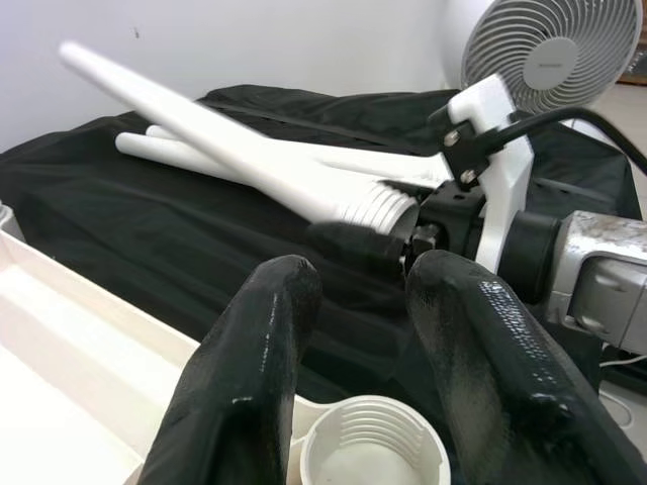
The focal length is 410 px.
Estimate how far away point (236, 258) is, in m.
0.316
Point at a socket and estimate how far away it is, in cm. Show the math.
Location: (374, 470)
Edge pixels: (302, 440), (440, 440)
Size in pixels = 440 - 302 = 138 px
Physical size ≈ 5.9 cm
Distance from the camera = focal length · physical size / size in pixels = 410 · 5.9 / 138 = 17.5 cm
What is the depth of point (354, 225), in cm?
22.1
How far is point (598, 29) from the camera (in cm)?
49.7
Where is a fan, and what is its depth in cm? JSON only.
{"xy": [551, 52], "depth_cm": 52.3}
